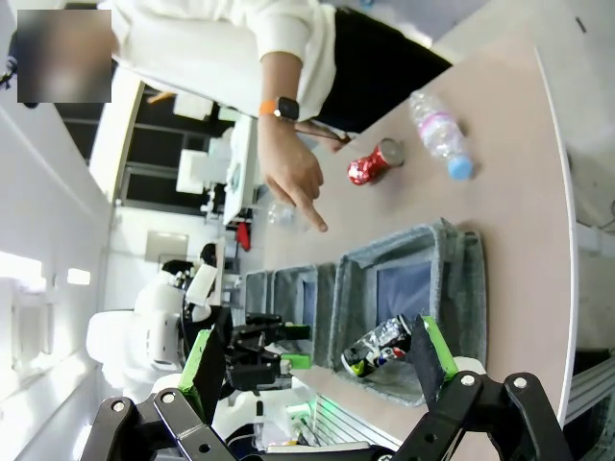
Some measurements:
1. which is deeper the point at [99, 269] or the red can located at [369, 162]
the point at [99, 269]
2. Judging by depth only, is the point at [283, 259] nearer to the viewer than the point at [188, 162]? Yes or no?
yes
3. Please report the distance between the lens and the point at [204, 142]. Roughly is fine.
6.5 metres
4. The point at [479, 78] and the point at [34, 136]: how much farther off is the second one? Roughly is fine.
1.9 metres
